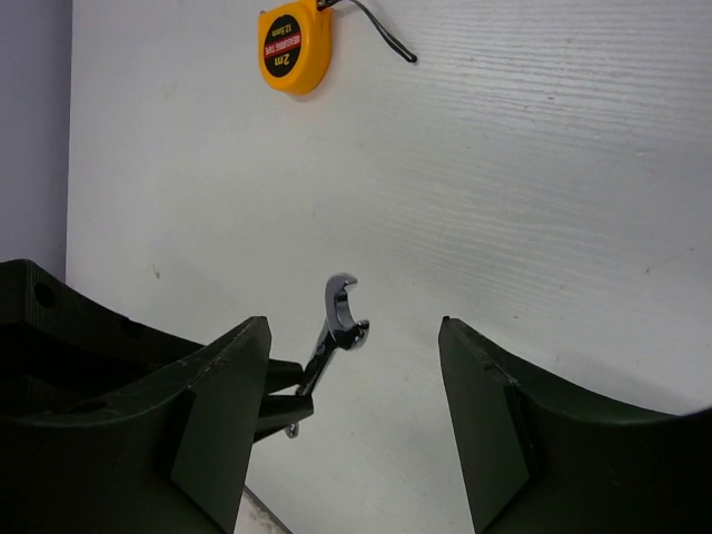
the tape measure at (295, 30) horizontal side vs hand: Left.
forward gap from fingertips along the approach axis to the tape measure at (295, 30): 219 millimetres.
